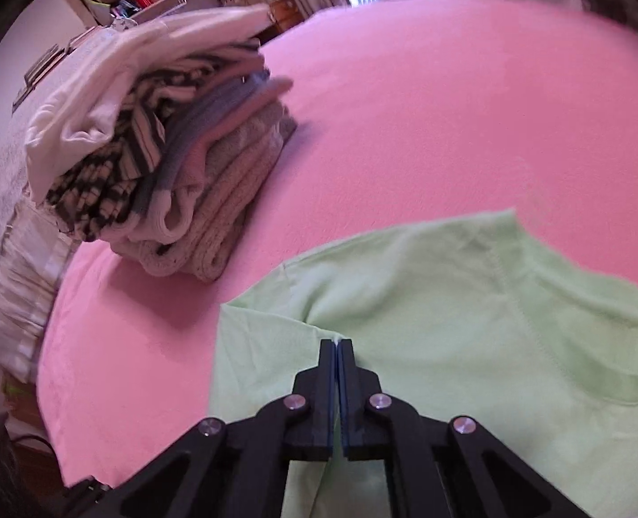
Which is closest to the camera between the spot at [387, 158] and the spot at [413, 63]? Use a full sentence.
From the camera's viewpoint, the closer of the spot at [387, 158] and the spot at [413, 63] is the spot at [387, 158].

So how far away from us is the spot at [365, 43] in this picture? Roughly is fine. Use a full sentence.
The spot at [365, 43] sits 37 centimetres from the camera.

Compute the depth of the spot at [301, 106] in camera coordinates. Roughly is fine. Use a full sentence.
The range from the camera to the spot at [301, 106] is 31 centimetres.

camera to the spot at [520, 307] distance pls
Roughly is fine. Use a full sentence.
Relative to the camera, the spot at [520, 307] sits at a depth of 11 centimetres.

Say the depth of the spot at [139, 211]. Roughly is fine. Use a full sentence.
The distance from the camera to the spot at [139, 211] comes out to 16 centimetres.

